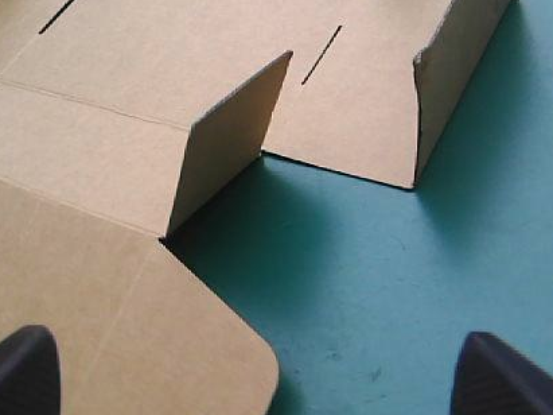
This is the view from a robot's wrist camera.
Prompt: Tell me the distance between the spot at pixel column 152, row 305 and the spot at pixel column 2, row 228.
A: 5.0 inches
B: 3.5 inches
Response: A

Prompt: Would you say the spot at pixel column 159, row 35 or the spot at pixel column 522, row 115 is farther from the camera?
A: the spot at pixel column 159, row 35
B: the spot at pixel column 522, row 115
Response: A

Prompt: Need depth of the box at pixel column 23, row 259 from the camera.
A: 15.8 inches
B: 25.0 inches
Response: A

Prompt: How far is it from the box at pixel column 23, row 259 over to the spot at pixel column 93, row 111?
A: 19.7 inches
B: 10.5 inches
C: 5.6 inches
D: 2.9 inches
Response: C

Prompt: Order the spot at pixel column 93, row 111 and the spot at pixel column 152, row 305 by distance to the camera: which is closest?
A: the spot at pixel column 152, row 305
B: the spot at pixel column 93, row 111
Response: A

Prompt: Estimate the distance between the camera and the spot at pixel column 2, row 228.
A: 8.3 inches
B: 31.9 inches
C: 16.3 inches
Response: C

